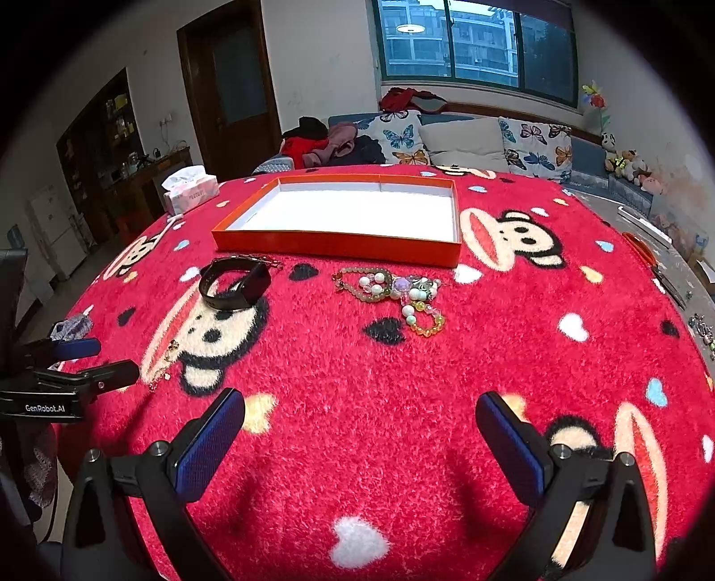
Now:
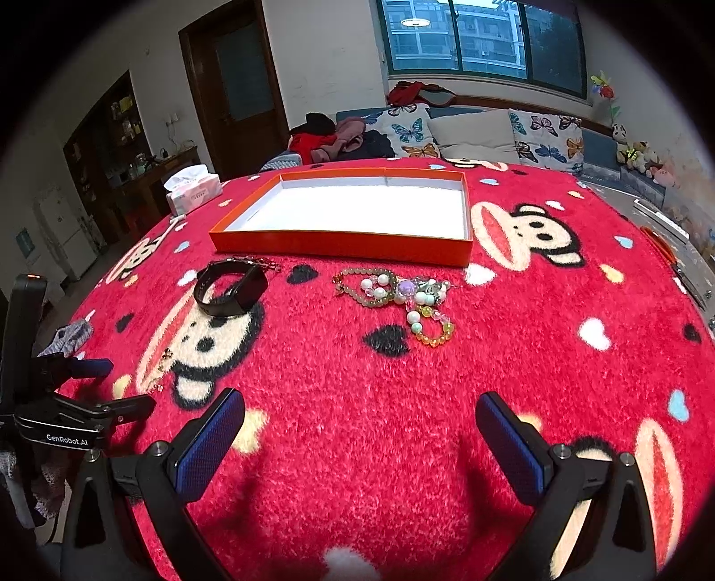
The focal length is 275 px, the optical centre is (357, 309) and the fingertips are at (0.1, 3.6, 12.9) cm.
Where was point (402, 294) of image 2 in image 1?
[397, 290]
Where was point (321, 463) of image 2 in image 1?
[328, 439]
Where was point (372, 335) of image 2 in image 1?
[371, 326]
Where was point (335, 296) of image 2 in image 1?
[335, 292]
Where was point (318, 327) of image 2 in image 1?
[321, 319]
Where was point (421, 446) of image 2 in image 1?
[418, 422]
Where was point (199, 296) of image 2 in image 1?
[204, 290]
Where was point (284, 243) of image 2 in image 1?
[285, 243]
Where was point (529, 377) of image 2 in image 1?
[512, 363]
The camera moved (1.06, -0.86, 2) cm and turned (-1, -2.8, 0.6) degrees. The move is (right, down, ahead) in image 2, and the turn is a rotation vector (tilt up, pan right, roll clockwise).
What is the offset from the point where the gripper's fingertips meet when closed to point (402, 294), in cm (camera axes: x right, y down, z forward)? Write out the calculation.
In image 1: (397, 290)
Lens distortion: too large to triangulate
Depth by eye ≈ 20.6 cm
Right of the camera = (x − centre x) × depth ÷ focal length = (402 − 357) × 20.6 ÷ 275 = 3.4 cm
Down from the camera = (y − centre y) × depth ÷ focal length = (294 − 309) × 20.6 ÷ 275 = -1.1 cm
From the fingertips = (right, down, depth) − fingertips = (3.4, -1.1, 20.6) − (0.1, 3.6, 12.9) = (3.3, -4.7, 7.7) cm
Between the fingers? no
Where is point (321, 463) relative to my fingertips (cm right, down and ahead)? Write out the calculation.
In image 1: (328, 439)
Lens distortion: too large to triangulate
Depth by eye ≈ 13.1 cm
Right of the camera ≈ -2.0 cm
Down from the camera ≈ 8.3 cm
From the fingertips = (right, down, depth) − fingertips = (-2.0, 8.3, 13.1) − (0.1, 3.6, 12.9) = (-2.1, 4.7, 0.2) cm
Between the fingers? no
